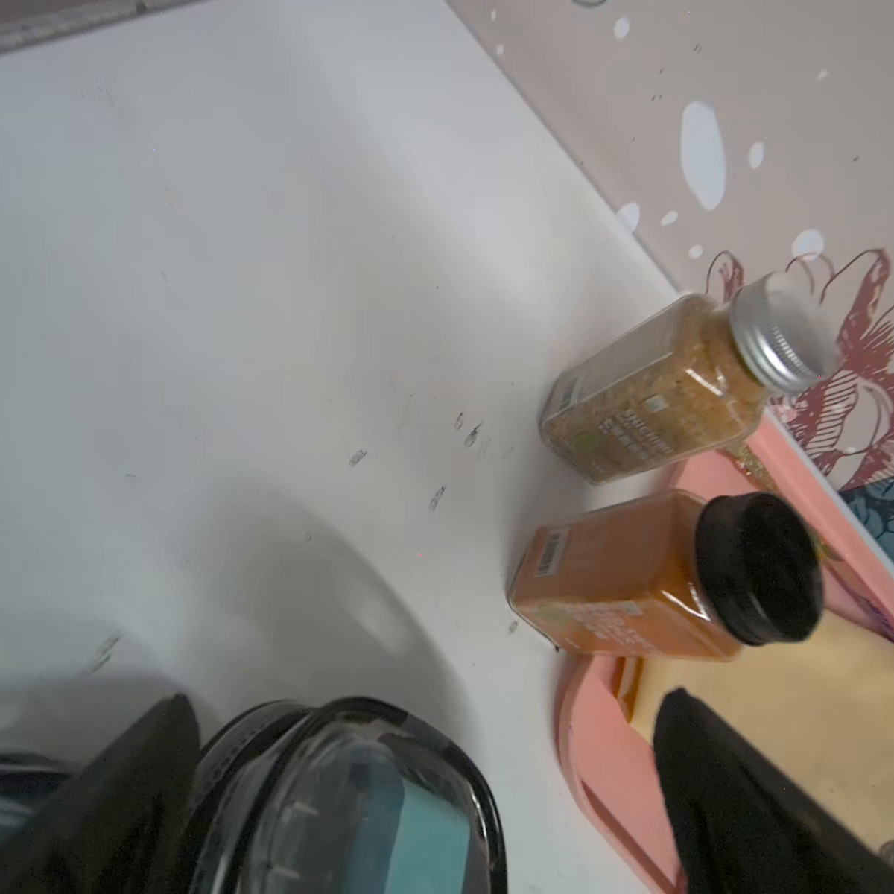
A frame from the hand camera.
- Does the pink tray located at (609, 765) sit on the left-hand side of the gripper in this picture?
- no
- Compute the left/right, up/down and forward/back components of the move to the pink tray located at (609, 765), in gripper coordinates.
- 3.2 in to the right, 5.2 in down, 2.9 in forward
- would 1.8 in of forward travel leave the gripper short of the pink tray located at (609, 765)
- yes
